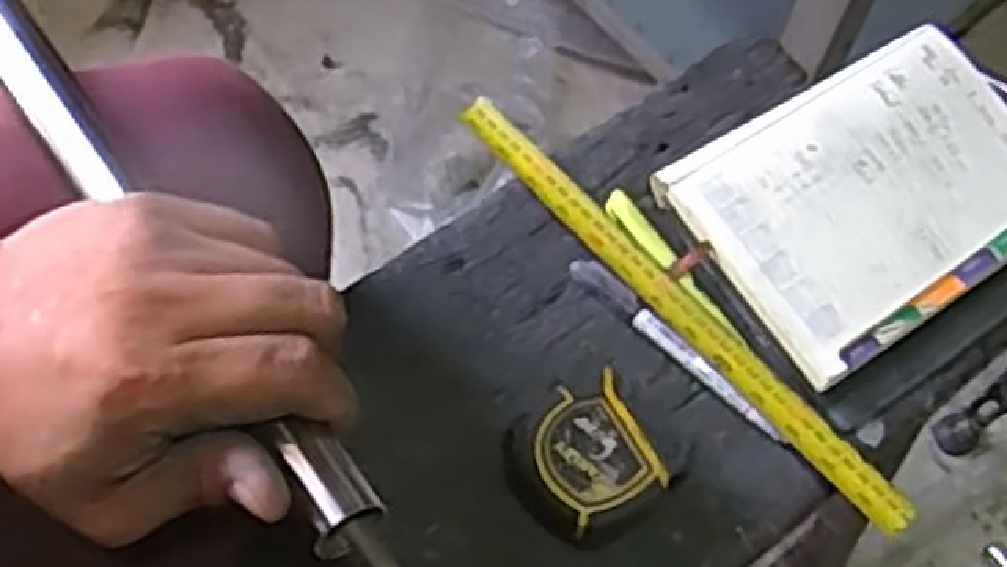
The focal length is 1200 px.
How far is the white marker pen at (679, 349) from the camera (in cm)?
64.5
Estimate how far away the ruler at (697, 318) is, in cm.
65.9
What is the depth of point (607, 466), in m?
0.577
